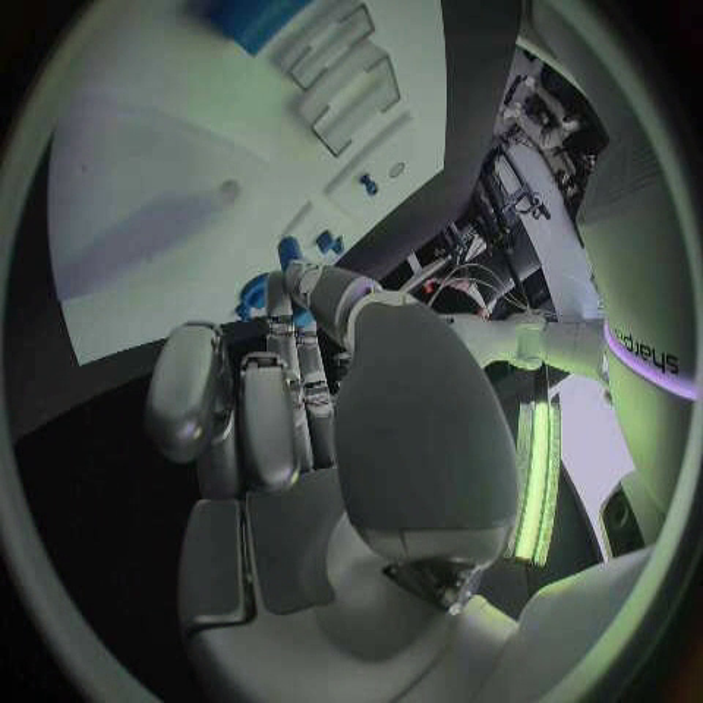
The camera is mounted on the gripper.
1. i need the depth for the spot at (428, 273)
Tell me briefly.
That's 154.2 cm.
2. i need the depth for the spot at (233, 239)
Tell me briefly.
That's 16.1 cm.
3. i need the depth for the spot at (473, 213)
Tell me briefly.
That's 53.9 cm.
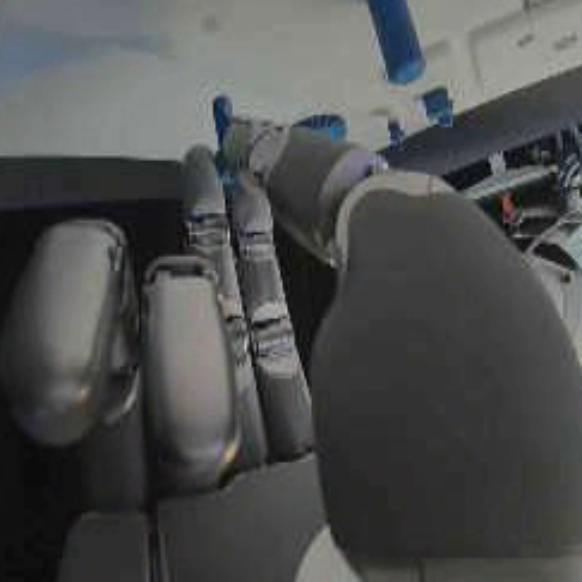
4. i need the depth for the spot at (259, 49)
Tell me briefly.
That's 14.9 cm.
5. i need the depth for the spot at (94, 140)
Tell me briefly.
That's 17.5 cm.
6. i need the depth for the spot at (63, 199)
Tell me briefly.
That's 24.5 cm.
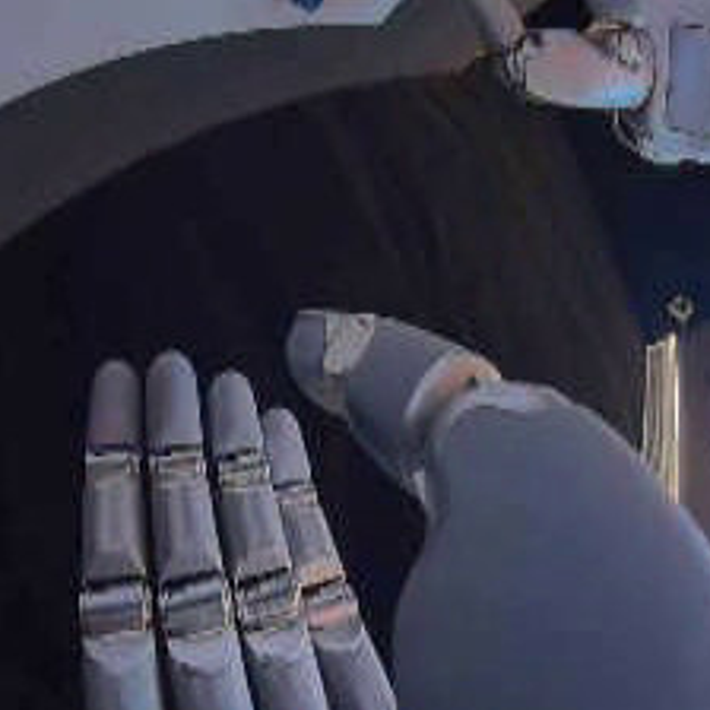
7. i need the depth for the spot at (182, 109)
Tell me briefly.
That's 29.3 cm.
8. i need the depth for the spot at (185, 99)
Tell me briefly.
That's 28.6 cm.
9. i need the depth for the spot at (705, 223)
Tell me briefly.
That's 215.2 cm.
